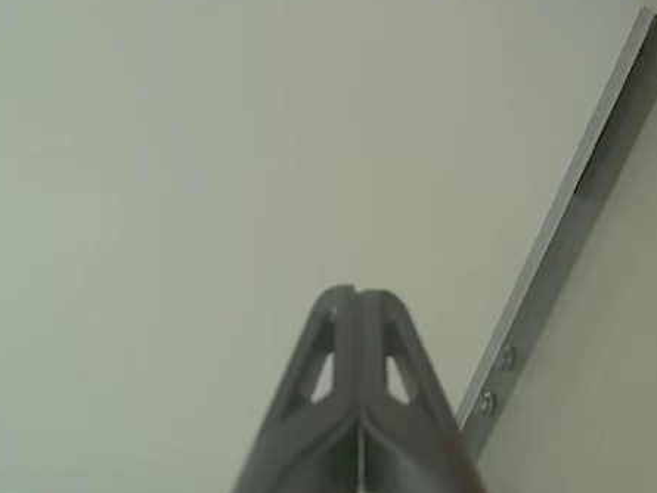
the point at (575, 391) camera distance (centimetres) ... 91.1
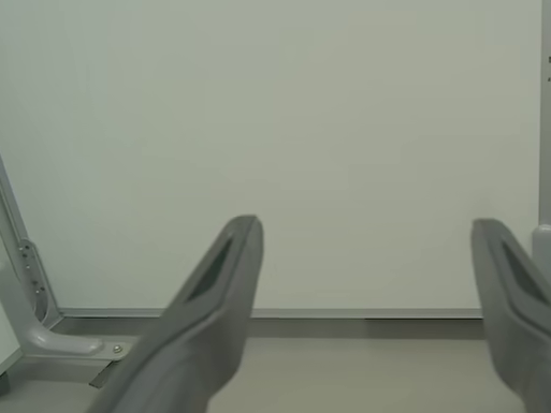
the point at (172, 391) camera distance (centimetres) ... 7.6
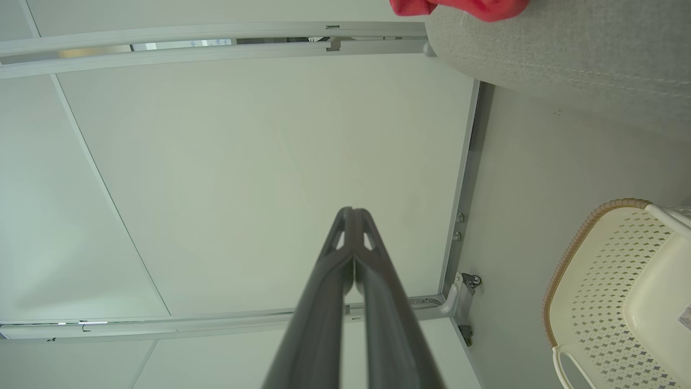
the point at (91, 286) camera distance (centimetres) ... 101.9
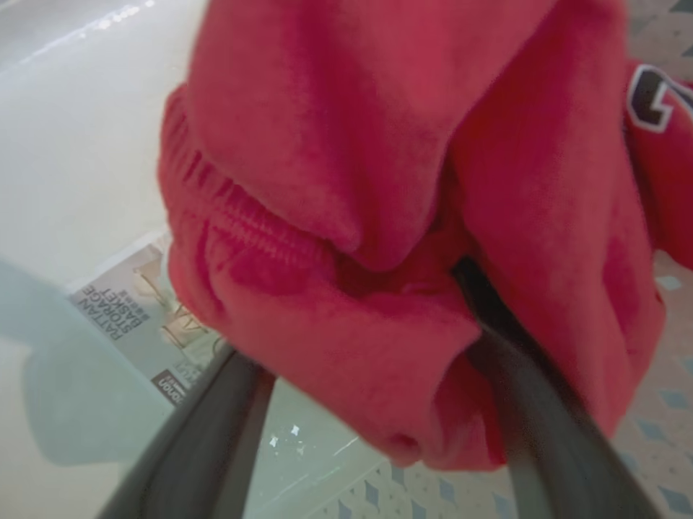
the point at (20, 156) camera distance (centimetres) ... 11.2
